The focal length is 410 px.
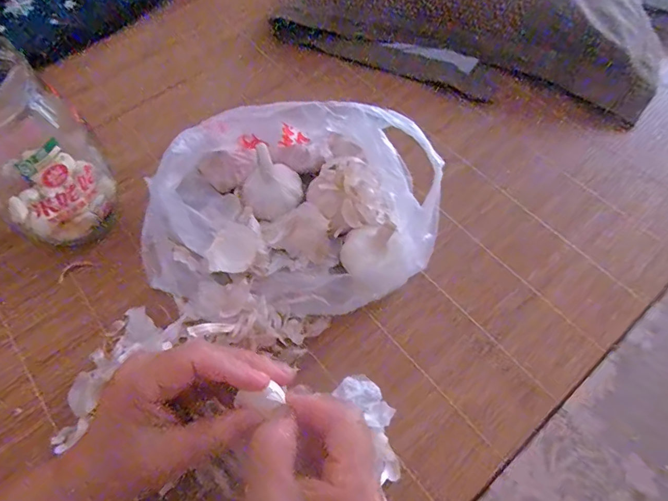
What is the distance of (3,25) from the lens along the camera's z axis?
17.77 inches

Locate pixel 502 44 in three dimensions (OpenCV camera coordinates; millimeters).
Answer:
(183, -227, 479)

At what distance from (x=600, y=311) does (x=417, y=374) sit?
0.531ft

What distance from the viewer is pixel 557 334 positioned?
0.35 meters

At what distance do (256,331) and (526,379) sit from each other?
20.9cm

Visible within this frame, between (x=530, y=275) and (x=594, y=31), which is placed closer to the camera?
(x=530, y=275)

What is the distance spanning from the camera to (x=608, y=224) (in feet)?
1.33

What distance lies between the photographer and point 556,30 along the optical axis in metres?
0.47

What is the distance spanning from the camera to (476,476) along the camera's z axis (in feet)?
0.98

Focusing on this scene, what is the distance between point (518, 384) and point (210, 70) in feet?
2.15

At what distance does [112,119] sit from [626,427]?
0.67 m

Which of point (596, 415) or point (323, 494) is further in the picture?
point (596, 415)

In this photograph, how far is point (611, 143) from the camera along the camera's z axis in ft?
1.48

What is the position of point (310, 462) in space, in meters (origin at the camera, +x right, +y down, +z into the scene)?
(-0.013, 0.114, 0.222)

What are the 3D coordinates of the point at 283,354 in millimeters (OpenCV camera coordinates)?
(-40, 81, 321)

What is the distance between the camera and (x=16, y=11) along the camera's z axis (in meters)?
0.46

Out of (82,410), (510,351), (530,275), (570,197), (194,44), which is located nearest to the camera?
(82,410)

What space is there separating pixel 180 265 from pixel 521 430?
0.29m

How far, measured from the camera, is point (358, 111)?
0.994 ft

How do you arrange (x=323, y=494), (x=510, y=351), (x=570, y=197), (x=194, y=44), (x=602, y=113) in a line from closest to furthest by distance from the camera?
(x=323, y=494) → (x=510, y=351) → (x=570, y=197) → (x=602, y=113) → (x=194, y=44)

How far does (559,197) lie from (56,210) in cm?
44.1

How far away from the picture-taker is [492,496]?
294mm

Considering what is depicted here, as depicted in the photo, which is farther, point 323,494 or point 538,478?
point 538,478
